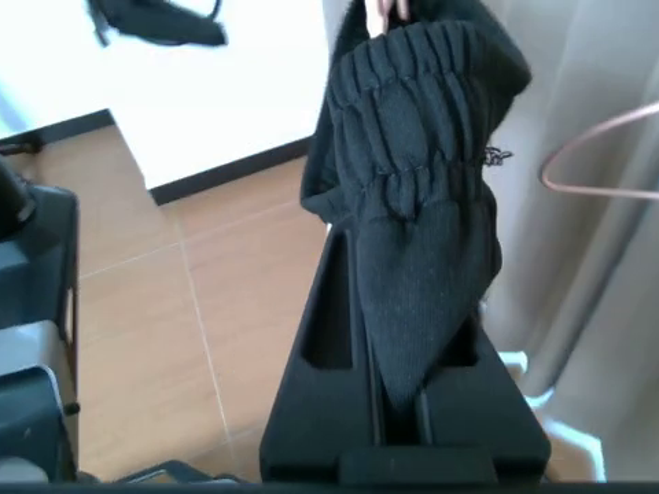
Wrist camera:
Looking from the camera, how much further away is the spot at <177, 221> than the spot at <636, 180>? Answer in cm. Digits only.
120
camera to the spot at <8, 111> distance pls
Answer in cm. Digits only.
223
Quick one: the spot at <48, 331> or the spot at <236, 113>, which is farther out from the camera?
spot at <236, 113>
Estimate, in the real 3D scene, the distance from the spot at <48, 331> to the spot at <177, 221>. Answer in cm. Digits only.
146
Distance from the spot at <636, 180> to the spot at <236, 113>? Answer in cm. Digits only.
148
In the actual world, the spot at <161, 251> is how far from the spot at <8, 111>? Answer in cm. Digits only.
129
